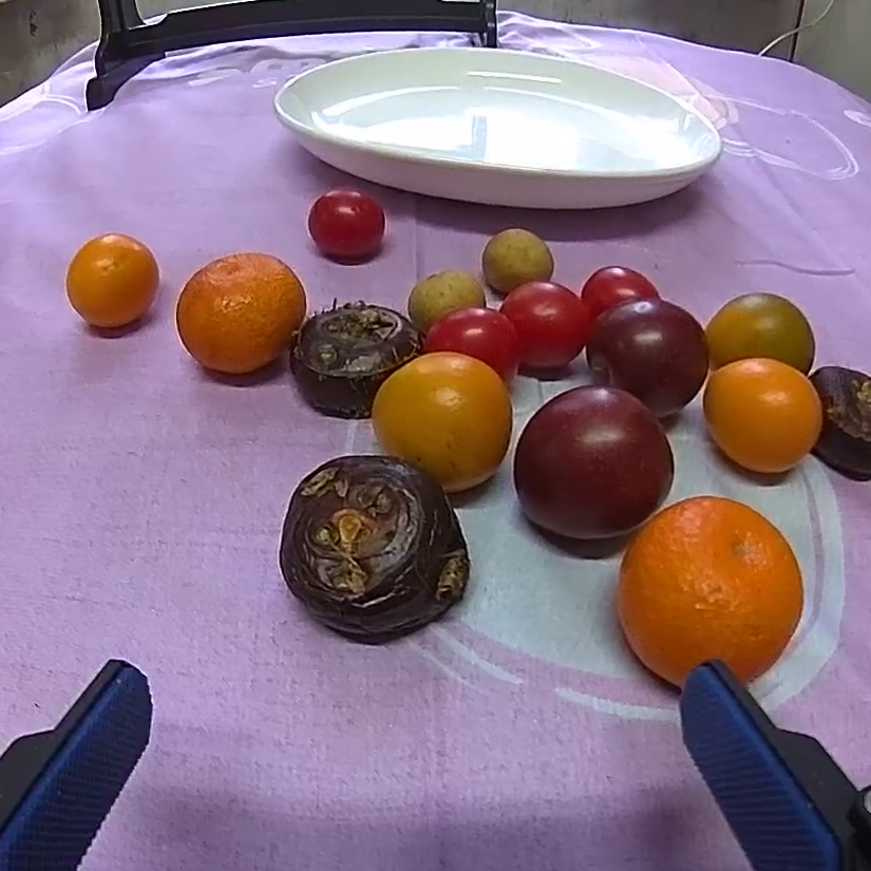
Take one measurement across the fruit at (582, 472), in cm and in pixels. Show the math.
Real span ≈ 4.1 cm
Opposite edges: (530, 523), (649, 410)
Apparent span = √((649 - 530)² + (523 - 410)²) = 164 px
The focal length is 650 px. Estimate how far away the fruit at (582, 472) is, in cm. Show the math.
Depth = focal length × real span / apparent span = 650 × 4.1 / 164 = 16.2 cm
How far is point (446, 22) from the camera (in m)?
0.461
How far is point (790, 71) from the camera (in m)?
0.518
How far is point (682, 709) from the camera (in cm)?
10.9
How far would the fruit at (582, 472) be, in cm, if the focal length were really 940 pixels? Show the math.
Depth = focal length × real span / apparent span = 940 × 4.1 / 164 = 23.5 cm
